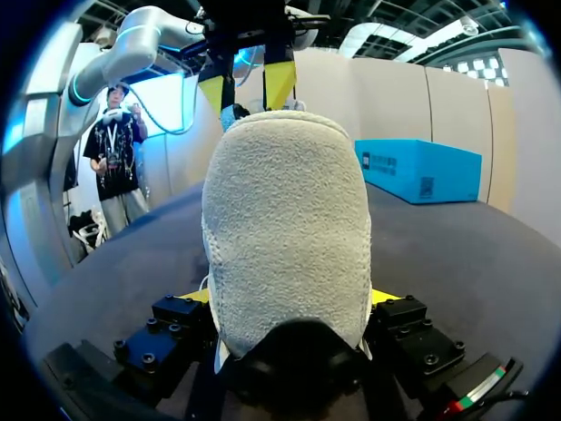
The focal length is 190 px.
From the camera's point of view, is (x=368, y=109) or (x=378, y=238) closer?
(x=378, y=238)

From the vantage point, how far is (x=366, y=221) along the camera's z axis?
0.213ft

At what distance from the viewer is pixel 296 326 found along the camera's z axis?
54mm

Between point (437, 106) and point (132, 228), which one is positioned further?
point (437, 106)

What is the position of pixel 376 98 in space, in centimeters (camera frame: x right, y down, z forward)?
(90.5, -110.1, 144.8)

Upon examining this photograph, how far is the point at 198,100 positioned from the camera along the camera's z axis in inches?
62.11

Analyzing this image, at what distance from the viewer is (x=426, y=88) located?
1205 mm

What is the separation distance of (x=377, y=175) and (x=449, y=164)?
0.732 ft

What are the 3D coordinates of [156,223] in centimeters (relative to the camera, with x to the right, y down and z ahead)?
(-25.8, 2.5, 33.7)

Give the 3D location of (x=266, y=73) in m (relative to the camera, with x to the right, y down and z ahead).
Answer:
(-0.010, -0.088, 0.101)

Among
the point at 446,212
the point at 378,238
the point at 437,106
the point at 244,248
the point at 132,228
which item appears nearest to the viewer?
the point at 244,248

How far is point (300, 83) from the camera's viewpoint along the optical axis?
1.385 m

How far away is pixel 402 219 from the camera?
27.7cm

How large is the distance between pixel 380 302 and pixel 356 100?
6.362ft

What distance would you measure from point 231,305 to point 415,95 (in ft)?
7.148

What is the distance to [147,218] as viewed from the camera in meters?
0.376

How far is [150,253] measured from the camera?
0.727 ft

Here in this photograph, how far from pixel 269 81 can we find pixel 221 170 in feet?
0.262

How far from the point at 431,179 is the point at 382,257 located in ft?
0.933

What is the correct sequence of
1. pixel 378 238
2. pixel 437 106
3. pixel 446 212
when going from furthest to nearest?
pixel 437 106
pixel 446 212
pixel 378 238

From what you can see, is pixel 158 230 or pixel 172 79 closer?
pixel 158 230

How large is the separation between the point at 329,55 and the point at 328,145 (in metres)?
1.971

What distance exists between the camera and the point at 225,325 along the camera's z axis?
0.198ft
